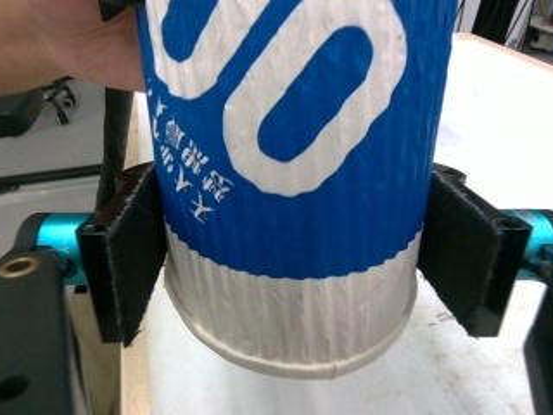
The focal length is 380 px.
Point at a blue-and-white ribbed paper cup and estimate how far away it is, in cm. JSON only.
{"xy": [294, 85], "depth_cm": 6.3}
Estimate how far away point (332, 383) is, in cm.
18.5
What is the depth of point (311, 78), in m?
0.062
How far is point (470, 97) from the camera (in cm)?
42.2
